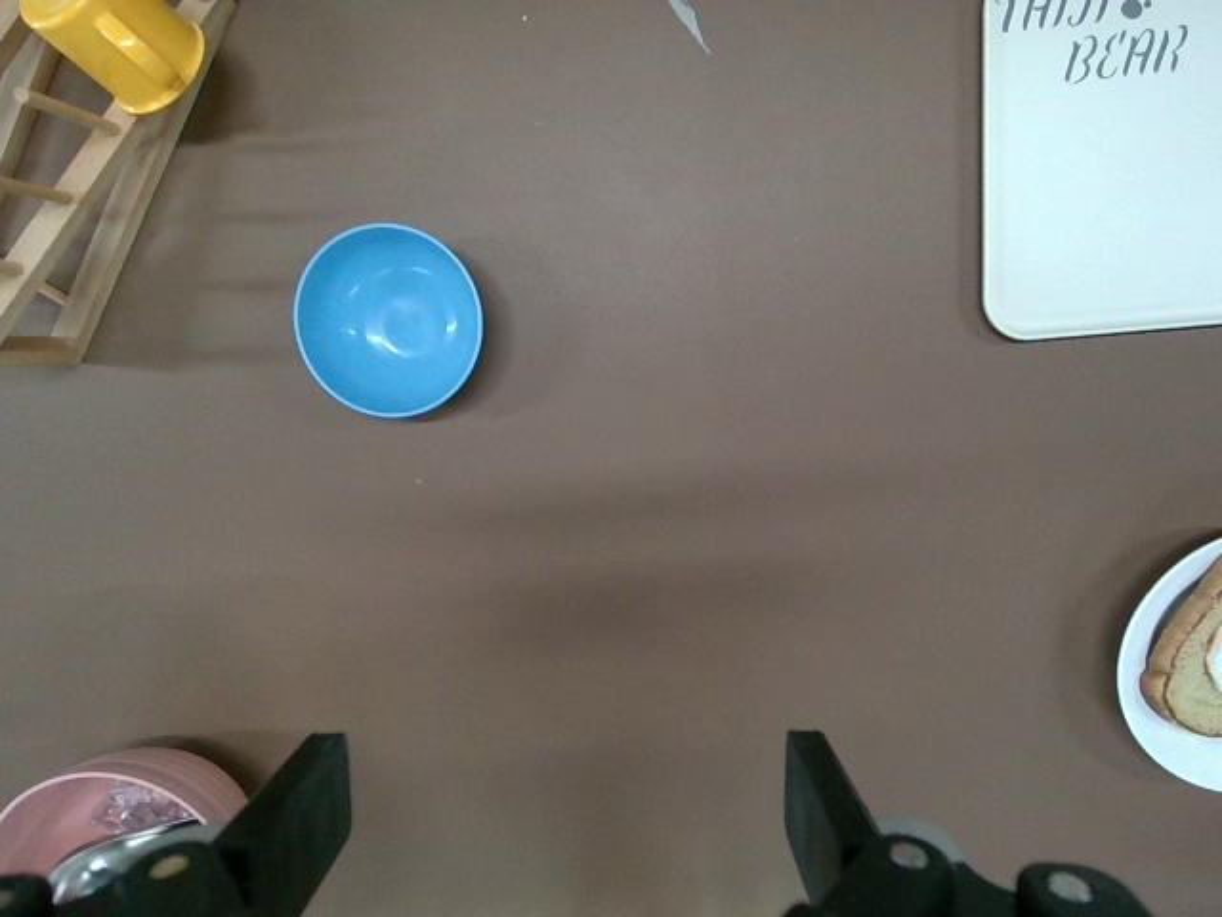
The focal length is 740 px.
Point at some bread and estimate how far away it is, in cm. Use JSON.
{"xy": [1180, 673], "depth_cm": 56.2}
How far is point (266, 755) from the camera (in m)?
0.640
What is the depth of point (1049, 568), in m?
0.587
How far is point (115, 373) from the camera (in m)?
0.584
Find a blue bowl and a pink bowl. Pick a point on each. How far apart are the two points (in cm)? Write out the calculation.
Blue bowl: pixel (388, 316), depth ≈ 55.7 cm
Pink bowl: pixel (44, 822), depth ≈ 59.8 cm
Gap in the image plane ≈ 49.8 cm
Depth gap = 59.8 - 55.7 = 4.1 cm
Distance = sqrt(gap in the image plane^2 + depth gap^2) = sqrt(49.8^2 + 4.1^2) = 50.0 cm
